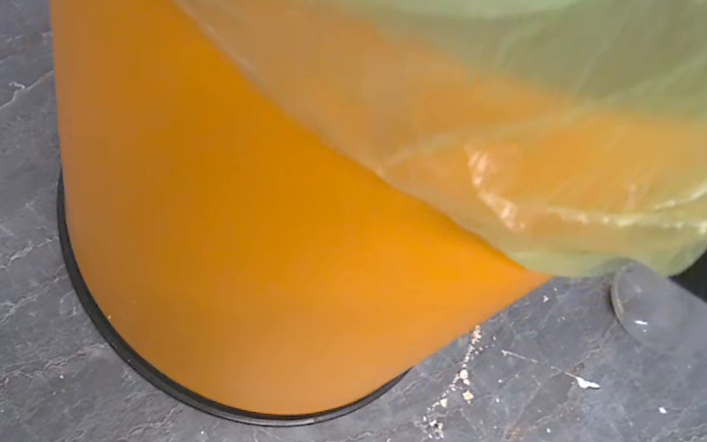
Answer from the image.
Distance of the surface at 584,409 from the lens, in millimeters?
I'd say 388 millimeters.

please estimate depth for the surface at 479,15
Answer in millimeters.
It's about 92 millimeters away.

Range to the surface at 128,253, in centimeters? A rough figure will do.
Roughly 22 centimeters.

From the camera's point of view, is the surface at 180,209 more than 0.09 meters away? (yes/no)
yes

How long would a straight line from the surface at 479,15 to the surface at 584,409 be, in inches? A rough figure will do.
It comes to 14 inches.

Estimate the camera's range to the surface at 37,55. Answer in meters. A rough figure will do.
Its depth is about 0.35 meters.

